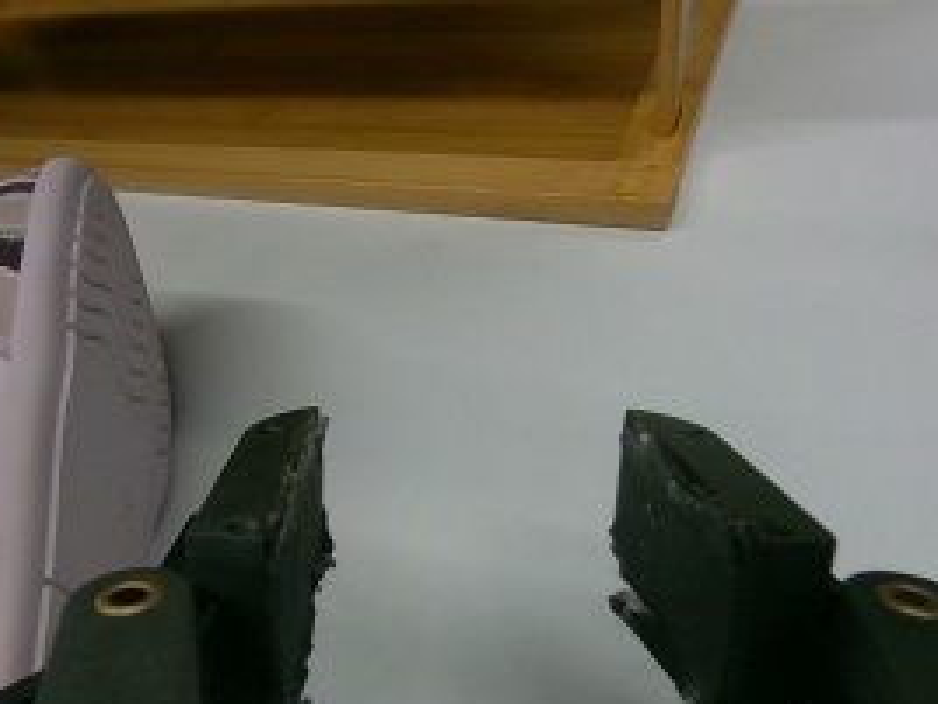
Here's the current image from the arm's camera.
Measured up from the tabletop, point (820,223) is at 0 millimetres.
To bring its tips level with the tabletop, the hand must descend 52 millimetres.
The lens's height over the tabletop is 141 millimetres.
